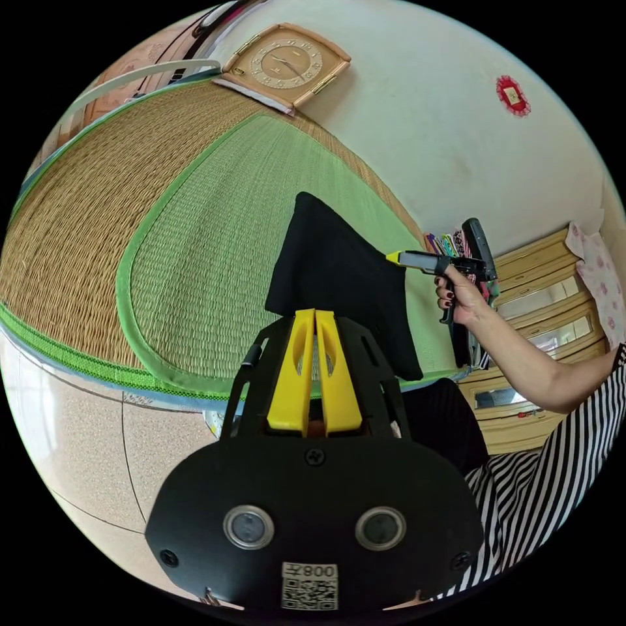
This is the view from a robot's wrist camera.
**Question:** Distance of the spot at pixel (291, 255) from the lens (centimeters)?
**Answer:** 24.6 cm.

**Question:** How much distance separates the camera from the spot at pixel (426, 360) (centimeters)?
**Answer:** 51.1 cm.

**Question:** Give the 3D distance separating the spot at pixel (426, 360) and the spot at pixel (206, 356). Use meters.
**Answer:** 0.580 m.

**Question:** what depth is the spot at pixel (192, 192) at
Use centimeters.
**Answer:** 18.3 cm.

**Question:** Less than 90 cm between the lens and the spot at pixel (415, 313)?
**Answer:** Yes.

